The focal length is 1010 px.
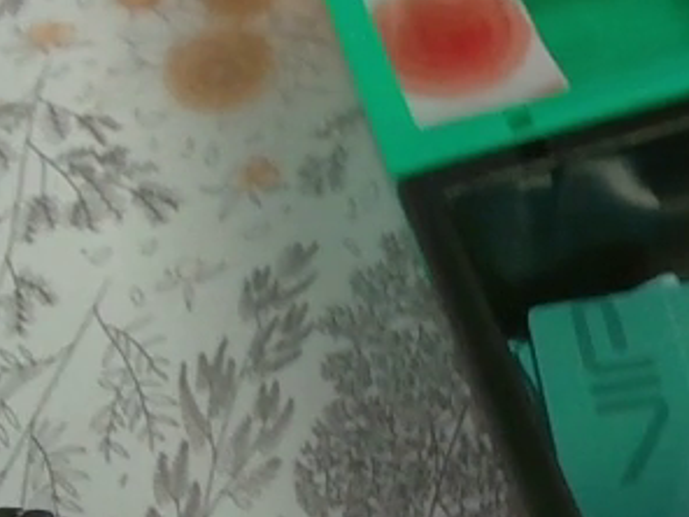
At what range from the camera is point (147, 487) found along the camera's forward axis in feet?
0.973

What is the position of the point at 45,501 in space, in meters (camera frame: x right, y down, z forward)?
(-0.080, 0.066, 0.298)

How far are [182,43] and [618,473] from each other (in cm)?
22.8

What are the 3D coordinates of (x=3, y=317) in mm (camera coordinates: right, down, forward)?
(-102, 18, 332)

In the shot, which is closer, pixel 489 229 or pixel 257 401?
pixel 489 229

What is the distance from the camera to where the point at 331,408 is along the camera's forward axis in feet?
0.989

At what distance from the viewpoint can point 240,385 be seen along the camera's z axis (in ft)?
1.014

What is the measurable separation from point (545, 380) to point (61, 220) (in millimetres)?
171

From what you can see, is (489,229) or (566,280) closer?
(489,229)

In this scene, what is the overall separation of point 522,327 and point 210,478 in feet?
0.320

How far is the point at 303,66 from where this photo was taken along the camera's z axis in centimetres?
37.4

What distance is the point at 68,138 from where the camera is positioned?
1.208ft

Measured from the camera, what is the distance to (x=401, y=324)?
313mm

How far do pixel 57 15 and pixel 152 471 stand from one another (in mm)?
191

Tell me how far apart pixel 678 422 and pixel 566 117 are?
0.088m

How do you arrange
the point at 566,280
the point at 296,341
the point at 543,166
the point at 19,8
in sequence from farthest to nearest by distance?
the point at 19,8 > the point at 296,341 > the point at 566,280 > the point at 543,166

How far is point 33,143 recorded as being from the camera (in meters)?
0.368

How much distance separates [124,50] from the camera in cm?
38.7

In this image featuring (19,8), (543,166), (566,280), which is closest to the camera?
(543,166)

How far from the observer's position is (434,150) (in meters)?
0.247

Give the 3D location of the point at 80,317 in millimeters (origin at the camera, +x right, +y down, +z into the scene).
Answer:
(-79, 18, 328)

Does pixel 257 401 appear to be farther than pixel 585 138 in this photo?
Yes

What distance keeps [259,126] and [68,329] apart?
9.3cm
